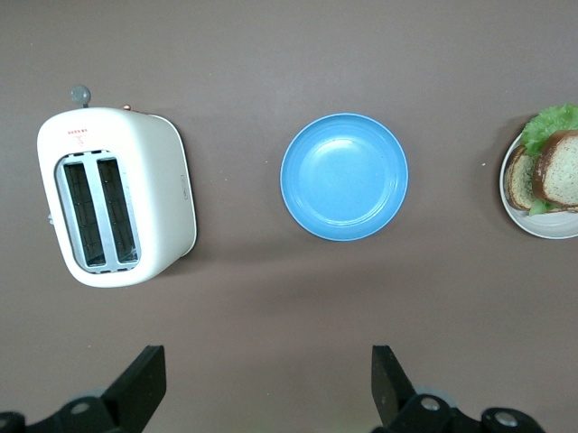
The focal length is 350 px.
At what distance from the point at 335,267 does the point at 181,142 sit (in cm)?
32.5

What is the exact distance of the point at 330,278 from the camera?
60.0 centimetres

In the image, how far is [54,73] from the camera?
547 millimetres

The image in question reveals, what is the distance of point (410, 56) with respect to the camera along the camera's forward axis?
0.531 metres

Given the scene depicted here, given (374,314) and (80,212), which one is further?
(374,314)

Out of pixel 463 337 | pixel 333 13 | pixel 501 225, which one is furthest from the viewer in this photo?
pixel 463 337

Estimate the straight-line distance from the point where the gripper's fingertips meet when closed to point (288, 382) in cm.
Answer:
53.2

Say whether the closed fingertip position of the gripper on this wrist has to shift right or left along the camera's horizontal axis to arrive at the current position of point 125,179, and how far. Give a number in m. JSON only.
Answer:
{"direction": "left", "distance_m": 0.188}

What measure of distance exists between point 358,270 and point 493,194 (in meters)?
0.253

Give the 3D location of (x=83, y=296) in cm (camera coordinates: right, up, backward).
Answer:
(-37.0, -13.6, -61.7)

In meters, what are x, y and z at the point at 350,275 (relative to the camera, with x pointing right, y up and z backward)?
(0.100, -0.095, -0.598)

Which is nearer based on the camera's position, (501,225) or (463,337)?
(501,225)

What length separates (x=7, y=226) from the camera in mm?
596

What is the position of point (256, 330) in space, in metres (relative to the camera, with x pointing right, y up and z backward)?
(-0.062, -0.197, -0.621)

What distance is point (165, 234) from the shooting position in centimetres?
45.2

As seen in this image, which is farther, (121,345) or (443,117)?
(121,345)

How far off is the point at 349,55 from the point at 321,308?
1.360 ft

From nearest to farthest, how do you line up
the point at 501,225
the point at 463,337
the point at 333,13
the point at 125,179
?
the point at 125,179
the point at 333,13
the point at 501,225
the point at 463,337

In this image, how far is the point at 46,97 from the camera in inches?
21.83

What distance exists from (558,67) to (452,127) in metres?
0.178

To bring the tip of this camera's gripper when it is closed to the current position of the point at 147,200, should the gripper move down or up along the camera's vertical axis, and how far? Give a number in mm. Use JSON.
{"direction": "up", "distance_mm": 86}

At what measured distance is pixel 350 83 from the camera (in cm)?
54.0

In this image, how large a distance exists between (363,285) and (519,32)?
0.459 m

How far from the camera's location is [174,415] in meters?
0.660

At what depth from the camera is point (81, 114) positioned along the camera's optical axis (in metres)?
0.404

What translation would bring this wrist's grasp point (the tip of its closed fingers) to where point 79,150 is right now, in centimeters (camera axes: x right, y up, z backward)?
(-23.9, 14.5, -24.4)

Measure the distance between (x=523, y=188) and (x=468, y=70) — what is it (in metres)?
0.203
